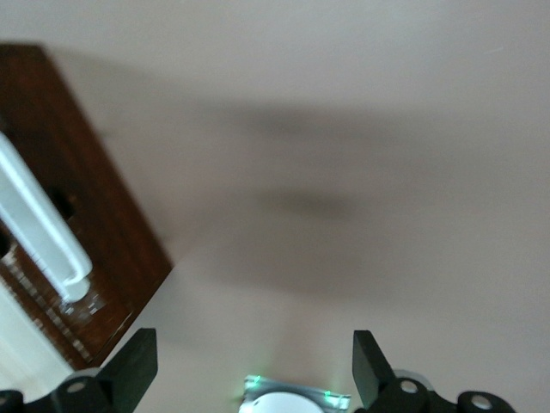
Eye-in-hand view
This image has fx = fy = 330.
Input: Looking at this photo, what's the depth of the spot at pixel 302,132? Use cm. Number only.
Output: 41.2
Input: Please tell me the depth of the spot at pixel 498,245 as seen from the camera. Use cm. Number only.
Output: 44.1
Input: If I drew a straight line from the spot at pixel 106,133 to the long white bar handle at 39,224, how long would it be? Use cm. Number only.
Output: 17.2
